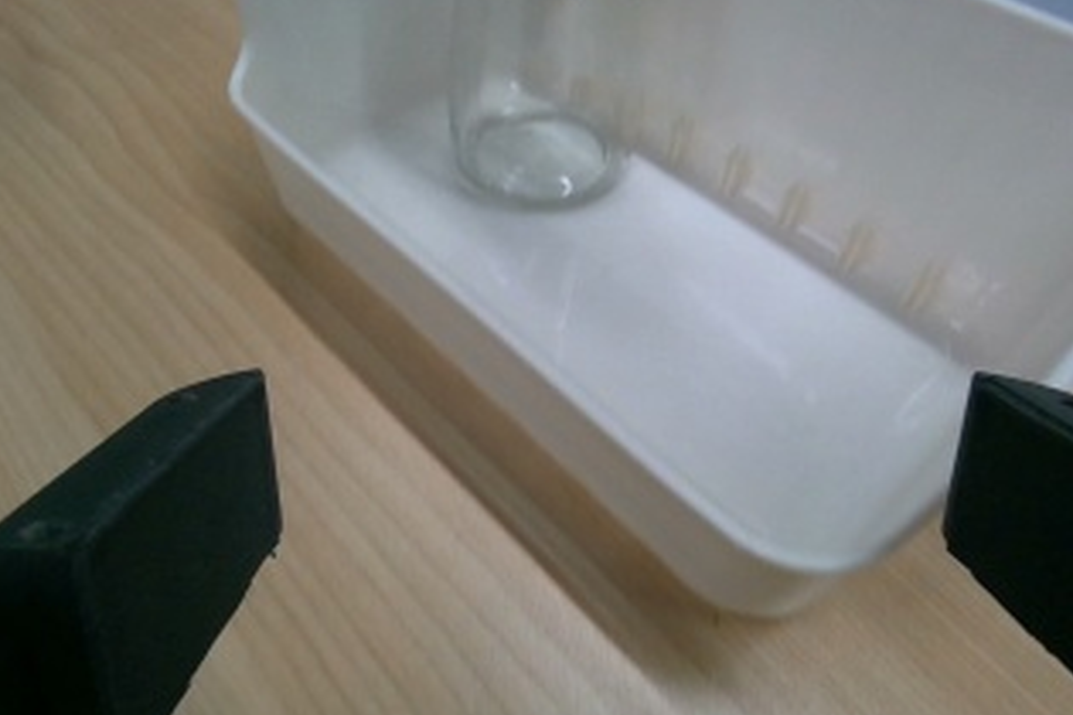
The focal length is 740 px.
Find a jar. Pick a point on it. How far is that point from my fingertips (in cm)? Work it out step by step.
Where the fingertips would meet: at (601, 417), depth ≈ 11.2 cm
Jar: at (536, 148), depth ≈ 25.0 cm
Forward = object depth - fingertip depth = 25.0 - 11.2 = 13.8 cm
Right of the fingertips ≈ -1.1 cm
Down from the fingertips ≈ -8.1 cm
Distance = √(forward² + right² + down²) = √(13.8² + (-1.1)² + (-8.1)²) = 16.0 cm
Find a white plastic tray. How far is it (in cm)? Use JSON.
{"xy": [928, 178], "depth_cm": 21.3}
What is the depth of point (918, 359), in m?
0.224
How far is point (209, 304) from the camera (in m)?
0.234
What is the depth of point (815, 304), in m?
0.237
